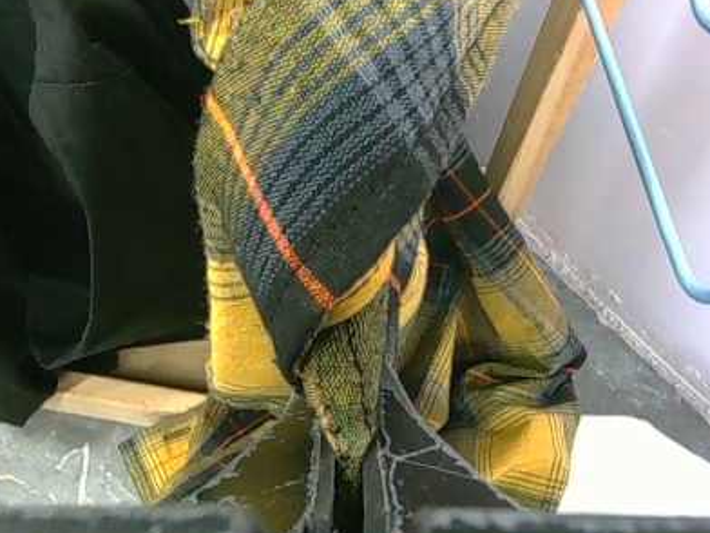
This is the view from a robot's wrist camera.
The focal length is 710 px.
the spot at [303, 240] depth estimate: 9 cm.
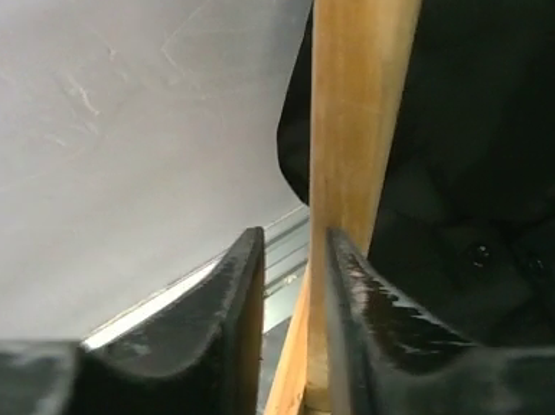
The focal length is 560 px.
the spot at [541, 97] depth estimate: 20 cm.
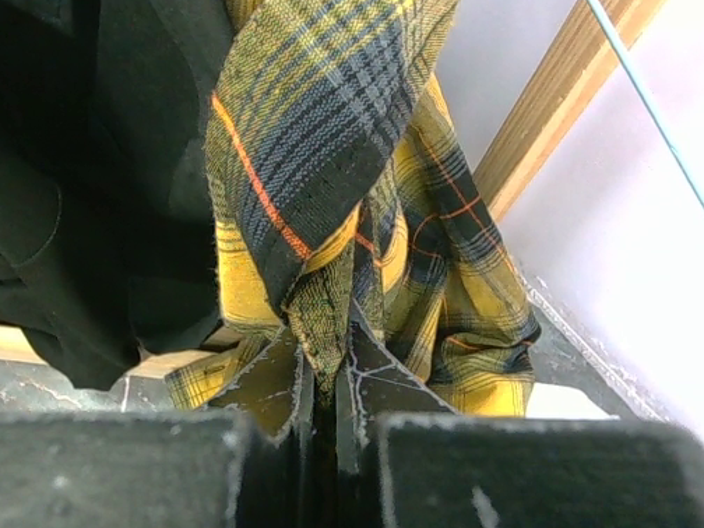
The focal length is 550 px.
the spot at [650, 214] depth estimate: 43 cm.
